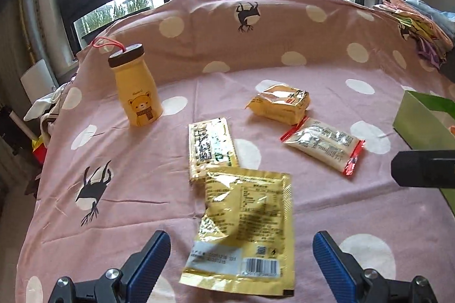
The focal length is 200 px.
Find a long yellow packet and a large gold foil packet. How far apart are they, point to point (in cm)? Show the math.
Long yellow packet: pixel (212, 150), depth ≈ 22.4 cm
Large gold foil packet: pixel (243, 230), depth ≈ 16.6 cm
Difference across the image ≈ 8.6 cm
Depth difference = 22.4 - 16.6 = 5.8 cm
Distance = √(difference across the image² + depth difference²) = √(8.6² + 5.8²) = 10.4 cm
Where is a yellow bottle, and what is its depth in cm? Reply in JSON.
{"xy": [138, 93], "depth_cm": 26.2}
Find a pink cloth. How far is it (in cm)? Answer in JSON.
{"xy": [308, 195], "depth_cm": 19.4}
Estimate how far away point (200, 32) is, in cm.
38.5
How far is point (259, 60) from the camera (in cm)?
43.3
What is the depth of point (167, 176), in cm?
22.4
